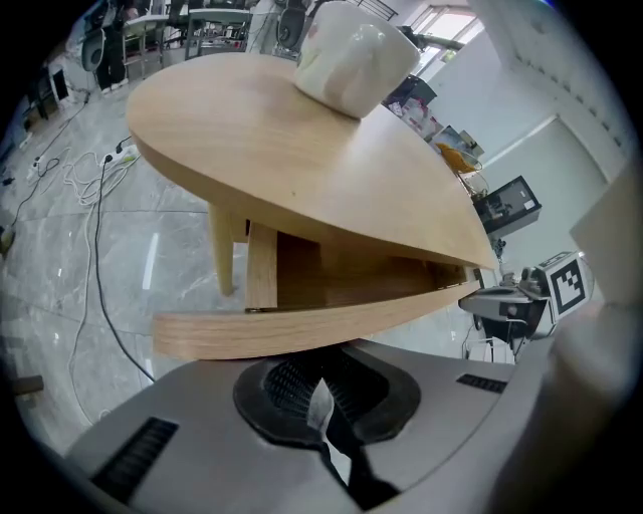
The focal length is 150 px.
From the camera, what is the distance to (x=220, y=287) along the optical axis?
354 millimetres

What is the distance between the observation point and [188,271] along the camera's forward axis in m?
0.375

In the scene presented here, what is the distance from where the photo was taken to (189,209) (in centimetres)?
43.3

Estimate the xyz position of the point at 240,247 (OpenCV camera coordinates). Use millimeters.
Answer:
(-270, -25, 474)

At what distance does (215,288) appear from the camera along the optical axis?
398mm

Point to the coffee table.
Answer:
[300,151]

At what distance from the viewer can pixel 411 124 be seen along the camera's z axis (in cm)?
183.4

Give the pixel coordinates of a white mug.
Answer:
(352, 56)

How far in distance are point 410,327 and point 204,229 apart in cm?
102.7

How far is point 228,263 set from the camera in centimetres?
25.0

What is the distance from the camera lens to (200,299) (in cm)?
36.7

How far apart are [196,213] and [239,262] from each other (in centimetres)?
25.1

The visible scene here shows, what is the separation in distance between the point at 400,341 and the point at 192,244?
0.955 m

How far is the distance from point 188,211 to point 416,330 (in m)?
1.191

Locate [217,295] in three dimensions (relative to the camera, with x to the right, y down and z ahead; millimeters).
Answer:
(-310, 122, 394)

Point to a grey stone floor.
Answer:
[110,270]

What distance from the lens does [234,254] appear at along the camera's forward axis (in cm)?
46.0
